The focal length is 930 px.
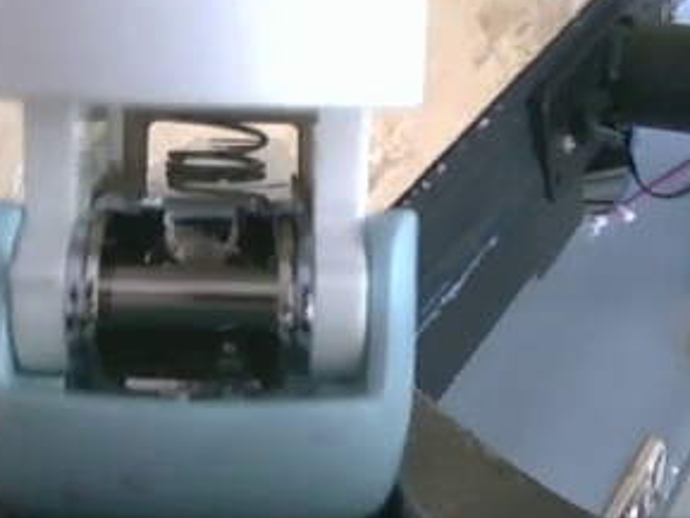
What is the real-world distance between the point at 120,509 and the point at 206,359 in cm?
1.3

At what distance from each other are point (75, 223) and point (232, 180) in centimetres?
1.5

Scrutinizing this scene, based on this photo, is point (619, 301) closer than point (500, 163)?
No

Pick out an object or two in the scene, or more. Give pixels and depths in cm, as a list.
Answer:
- stapler (199,39): 6.4 cm

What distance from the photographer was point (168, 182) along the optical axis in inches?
3.15

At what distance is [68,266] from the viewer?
7.1 cm

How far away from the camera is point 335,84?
67 millimetres

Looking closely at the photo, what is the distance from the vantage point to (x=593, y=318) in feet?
2.076

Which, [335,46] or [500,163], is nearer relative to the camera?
[335,46]

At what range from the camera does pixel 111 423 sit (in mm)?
69

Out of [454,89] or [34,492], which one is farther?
[454,89]

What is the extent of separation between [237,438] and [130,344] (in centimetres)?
1.2

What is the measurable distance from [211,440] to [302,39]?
1.19 inches

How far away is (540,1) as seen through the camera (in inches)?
19.01

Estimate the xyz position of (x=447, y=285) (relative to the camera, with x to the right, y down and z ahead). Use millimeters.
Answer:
(48, 11, 447)

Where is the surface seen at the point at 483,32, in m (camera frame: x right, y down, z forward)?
(0.065, -0.108, 0.439)

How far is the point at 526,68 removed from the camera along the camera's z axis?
19.15 inches

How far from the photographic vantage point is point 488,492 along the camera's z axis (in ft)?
0.259
